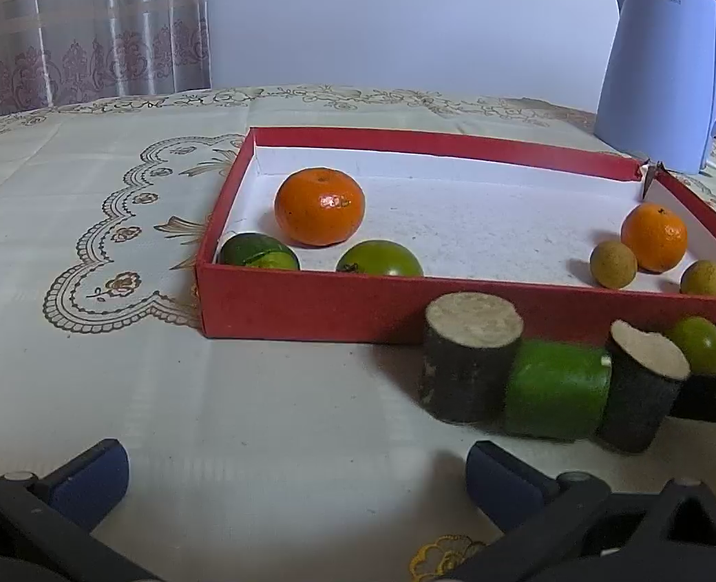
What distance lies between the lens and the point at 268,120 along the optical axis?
0.473 metres

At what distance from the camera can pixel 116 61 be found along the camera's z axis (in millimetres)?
997

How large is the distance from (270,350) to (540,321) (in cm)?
10.7

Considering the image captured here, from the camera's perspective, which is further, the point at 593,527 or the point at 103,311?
the point at 103,311

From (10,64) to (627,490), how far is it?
3.458ft

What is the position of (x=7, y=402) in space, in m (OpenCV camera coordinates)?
(-0.130, 0.040, 0.155)

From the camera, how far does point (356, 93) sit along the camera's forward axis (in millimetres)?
597

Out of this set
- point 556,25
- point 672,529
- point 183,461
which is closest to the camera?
point 672,529

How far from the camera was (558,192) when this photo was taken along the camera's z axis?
0.360 m

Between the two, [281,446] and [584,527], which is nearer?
[584,527]

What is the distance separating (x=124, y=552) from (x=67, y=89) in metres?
0.989

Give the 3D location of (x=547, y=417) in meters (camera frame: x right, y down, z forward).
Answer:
(0.062, 0.039, 0.154)

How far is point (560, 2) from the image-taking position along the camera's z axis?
96.0 cm

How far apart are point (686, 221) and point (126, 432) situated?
0.373 metres

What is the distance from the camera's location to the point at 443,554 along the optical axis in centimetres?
12.7

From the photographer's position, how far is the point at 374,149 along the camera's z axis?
34.5cm

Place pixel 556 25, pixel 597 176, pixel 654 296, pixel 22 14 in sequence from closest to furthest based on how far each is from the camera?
pixel 654 296, pixel 597 176, pixel 22 14, pixel 556 25

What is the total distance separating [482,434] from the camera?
16.7cm

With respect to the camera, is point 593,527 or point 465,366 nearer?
point 593,527

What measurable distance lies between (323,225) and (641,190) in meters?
0.281

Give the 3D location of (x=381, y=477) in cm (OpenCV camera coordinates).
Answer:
(0.8, 5.7, 14.9)

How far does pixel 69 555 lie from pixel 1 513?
2.0 centimetres

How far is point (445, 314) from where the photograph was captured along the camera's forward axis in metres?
0.169
